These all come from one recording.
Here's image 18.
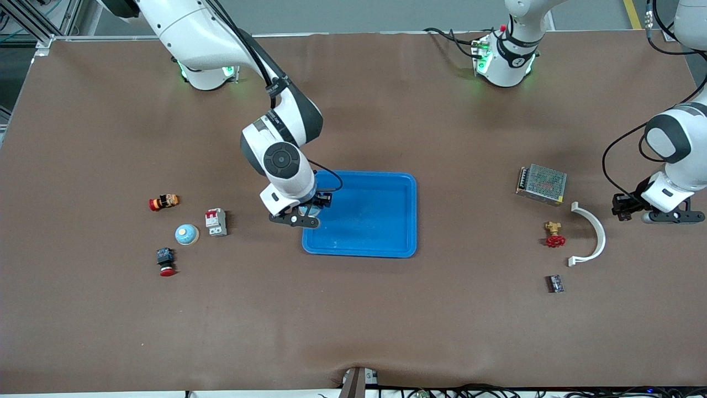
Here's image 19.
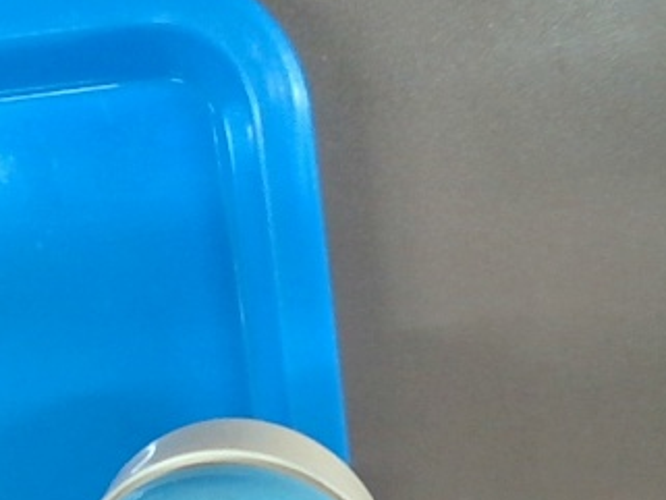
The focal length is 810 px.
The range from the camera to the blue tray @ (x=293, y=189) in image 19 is 8 in.
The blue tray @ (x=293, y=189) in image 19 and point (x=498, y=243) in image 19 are 3 in apart.
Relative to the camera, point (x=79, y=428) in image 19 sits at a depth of 9 in.
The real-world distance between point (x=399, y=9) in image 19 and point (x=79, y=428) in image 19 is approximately 6 in.
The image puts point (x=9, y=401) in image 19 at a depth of 9 in.
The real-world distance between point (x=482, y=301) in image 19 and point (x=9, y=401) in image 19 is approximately 5 in.
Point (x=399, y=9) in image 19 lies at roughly 9 in from the camera.
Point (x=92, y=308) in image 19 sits 9 in from the camera.
